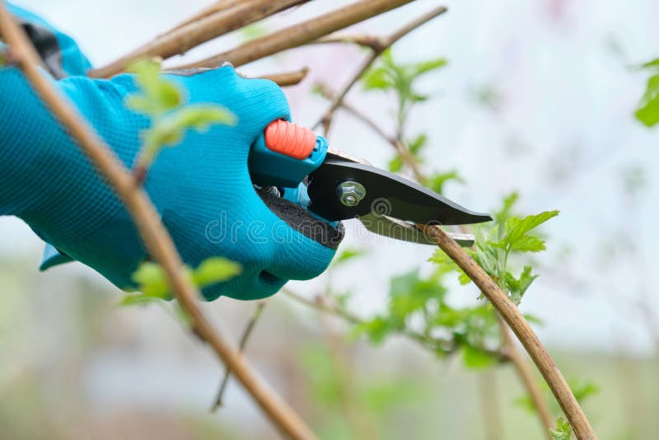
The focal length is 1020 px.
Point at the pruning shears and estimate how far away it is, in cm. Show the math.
Pixel: (352, 186)
Edge pixels: (252, 147), (473, 237)
Span in pixels = sqrt((473 - 252)**2 + (237 - 147)**2) = 239 px
Actual span ~ 10.7 cm
Depth = focal length * actual span / span in pixels = 1020 * 10.7 / 239 = 45.7 cm
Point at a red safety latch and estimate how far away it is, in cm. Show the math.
Pixel: (290, 139)
Edge pixels: (264, 132), (314, 147)
Span in pixels = sqrt((314 - 264)**2 + (147 - 132)**2) = 52 px
Actual span ~ 2.2 cm
Depth = focal length * actual span / span in pixels = 1020 * 2.2 / 52 = 43.2 cm
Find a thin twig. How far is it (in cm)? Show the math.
Pixel: (404, 332)
Edge pixels: (280, 291), (504, 362)
Span in pixels = sqrt((504 - 280)**2 + (362 - 291)**2) = 235 px
Actual span ~ 14.5 cm
Depth = focal length * actual span / span in pixels = 1020 * 14.5 / 235 = 62.9 cm
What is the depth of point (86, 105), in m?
0.42
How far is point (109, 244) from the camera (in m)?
0.43
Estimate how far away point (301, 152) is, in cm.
44.0
